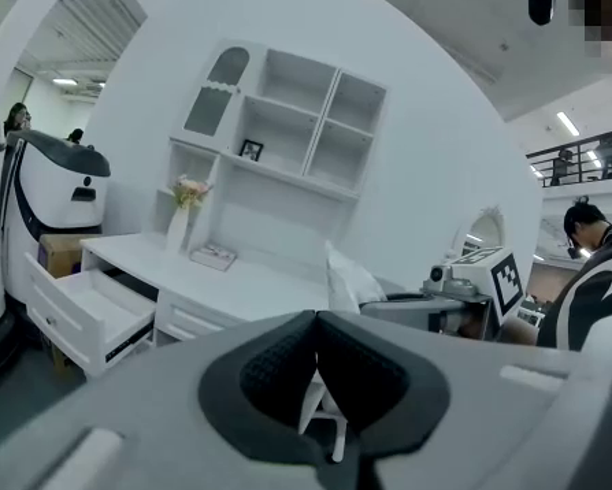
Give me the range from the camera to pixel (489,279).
Somewhere near 159 mm.
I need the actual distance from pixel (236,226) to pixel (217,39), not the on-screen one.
That's roughly 1429 mm.
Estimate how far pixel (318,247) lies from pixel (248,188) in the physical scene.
It's about 549 mm.
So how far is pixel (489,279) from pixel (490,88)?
About 4157 mm apart.
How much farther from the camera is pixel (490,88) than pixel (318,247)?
It's 749 mm deeper.
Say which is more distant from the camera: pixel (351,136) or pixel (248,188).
Pixel (248,188) is the farther one.
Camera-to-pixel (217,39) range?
Roughly 1016 mm from the viewpoint.
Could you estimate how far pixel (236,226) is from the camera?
It's about 1209 mm away.
